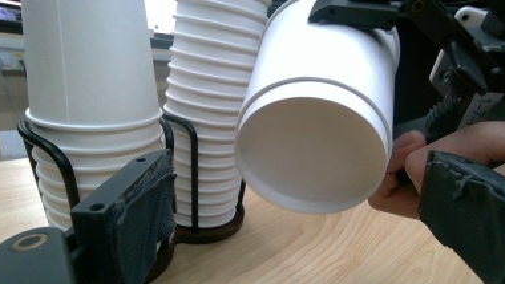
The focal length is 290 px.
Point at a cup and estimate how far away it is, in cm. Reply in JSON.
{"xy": [312, 159], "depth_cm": 11.0}
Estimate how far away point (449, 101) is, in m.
0.151
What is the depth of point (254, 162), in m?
0.117
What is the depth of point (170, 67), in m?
0.259
